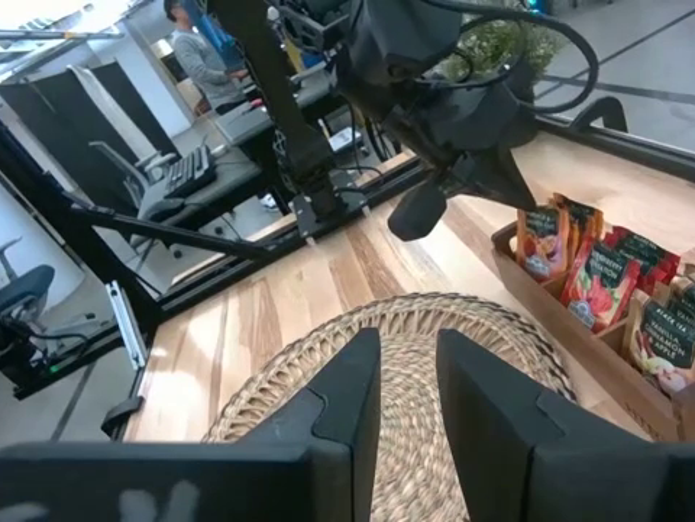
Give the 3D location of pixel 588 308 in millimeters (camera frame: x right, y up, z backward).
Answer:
(187, -37, -358)

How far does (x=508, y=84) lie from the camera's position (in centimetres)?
37.7

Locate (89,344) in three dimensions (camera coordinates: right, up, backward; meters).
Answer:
(-0.446, -0.144, -0.820)

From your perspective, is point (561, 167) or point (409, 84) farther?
point (561, 167)

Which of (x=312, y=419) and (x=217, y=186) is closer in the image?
(x=312, y=419)

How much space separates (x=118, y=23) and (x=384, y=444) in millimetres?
4818

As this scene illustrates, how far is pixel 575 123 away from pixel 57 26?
4.768m

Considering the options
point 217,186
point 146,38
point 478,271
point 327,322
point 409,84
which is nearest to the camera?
point 409,84

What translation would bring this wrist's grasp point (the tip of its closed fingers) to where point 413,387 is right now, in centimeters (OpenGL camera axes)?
(4.6, -9.6, -31.8)

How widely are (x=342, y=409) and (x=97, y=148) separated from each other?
4075 mm

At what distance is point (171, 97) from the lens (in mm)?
4425

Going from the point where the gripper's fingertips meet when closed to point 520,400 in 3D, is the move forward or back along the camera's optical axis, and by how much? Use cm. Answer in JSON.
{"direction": "back", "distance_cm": 3.9}

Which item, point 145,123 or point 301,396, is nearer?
point 301,396

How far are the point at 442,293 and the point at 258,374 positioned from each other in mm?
233

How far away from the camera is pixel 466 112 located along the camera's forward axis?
0.356m

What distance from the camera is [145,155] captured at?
381.3 cm

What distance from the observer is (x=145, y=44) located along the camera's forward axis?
4248mm

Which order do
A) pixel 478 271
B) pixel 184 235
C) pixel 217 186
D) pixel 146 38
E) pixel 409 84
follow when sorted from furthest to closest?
pixel 146 38, pixel 217 186, pixel 184 235, pixel 478 271, pixel 409 84

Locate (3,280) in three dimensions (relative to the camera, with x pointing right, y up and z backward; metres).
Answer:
(-2.375, -0.135, -3.297)

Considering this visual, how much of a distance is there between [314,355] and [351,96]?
0.286 metres

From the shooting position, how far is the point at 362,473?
0.227 feet

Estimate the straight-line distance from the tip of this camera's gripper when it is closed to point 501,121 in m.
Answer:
0.297

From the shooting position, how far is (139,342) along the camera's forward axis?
741 mm

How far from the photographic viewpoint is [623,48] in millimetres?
3037

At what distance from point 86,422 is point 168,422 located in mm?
2065

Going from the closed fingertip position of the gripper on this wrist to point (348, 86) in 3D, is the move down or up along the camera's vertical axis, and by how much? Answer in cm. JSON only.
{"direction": "up", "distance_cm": 16.3}

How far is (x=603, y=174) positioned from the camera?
0.562 meters
